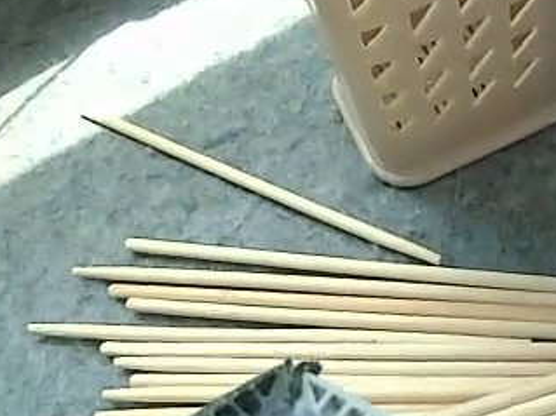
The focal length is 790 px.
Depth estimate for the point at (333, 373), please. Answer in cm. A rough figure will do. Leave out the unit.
27
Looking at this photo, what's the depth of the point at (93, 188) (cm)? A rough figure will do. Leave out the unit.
36
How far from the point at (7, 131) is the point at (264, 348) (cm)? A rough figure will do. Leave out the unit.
19
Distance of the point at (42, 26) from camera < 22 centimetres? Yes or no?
no
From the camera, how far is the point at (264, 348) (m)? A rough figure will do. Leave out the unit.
0.28
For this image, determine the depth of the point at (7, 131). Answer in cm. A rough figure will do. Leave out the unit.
39
